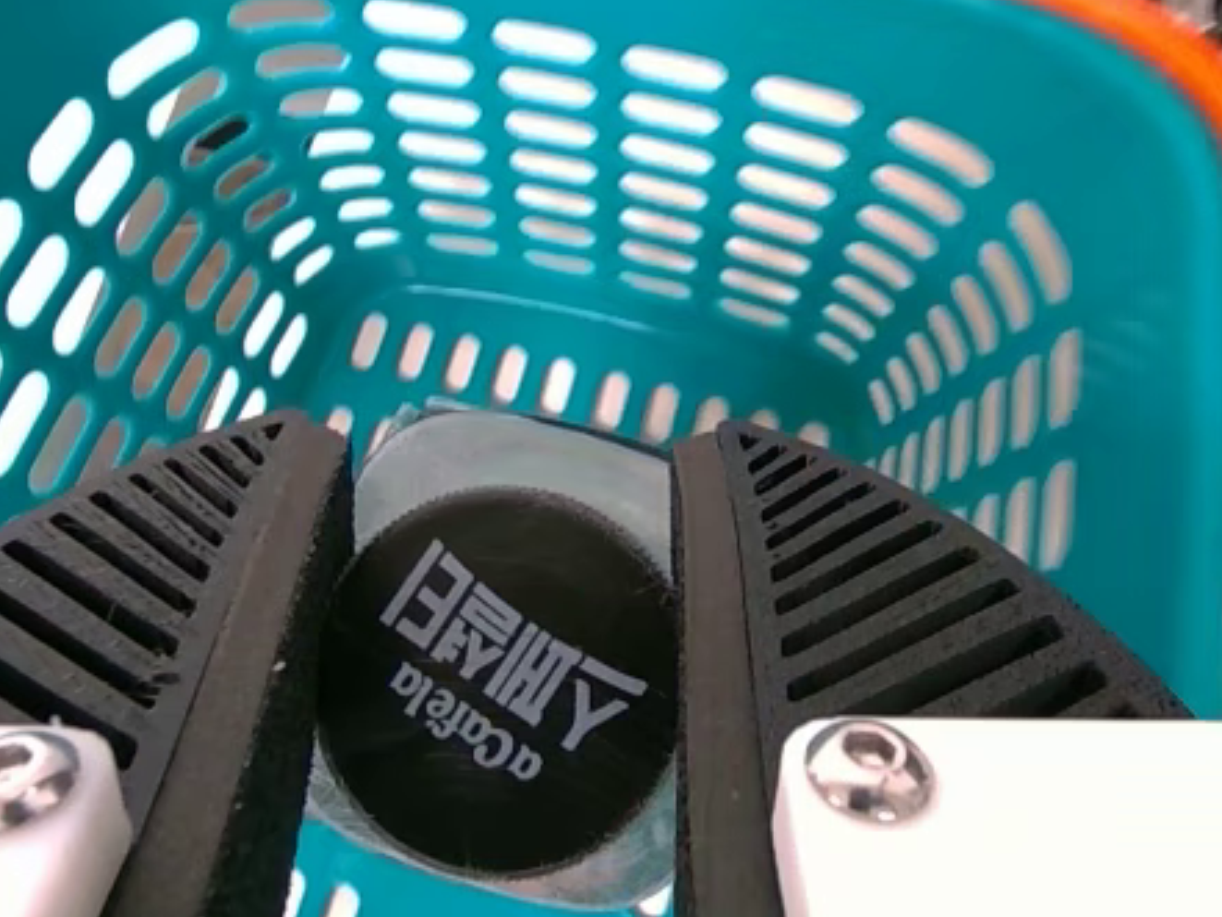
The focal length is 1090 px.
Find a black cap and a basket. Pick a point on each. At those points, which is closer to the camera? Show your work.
Black cap: pixel (502, 630), depth ≈ 10.8 cm
Basket: pixel (347, 123), depth ≈ 31.7 cm
Comparison: 10.8 < 31.7
Closer to the camera: black cap
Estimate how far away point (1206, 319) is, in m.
0.176
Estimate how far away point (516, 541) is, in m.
0.111
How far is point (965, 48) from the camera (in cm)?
22.8
